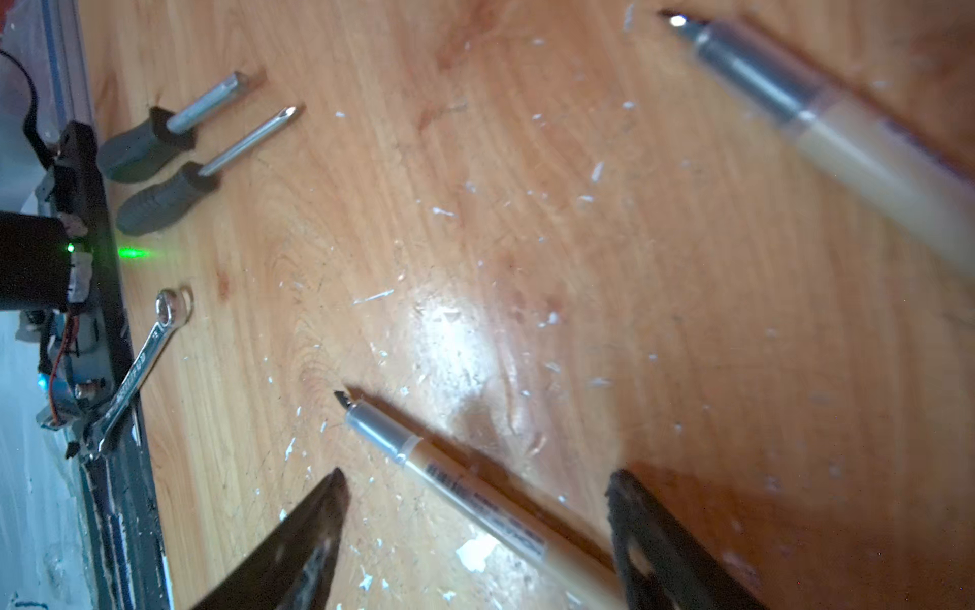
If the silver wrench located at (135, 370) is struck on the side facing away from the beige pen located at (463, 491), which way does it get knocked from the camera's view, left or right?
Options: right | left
right
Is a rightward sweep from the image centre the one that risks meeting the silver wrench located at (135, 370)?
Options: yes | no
no
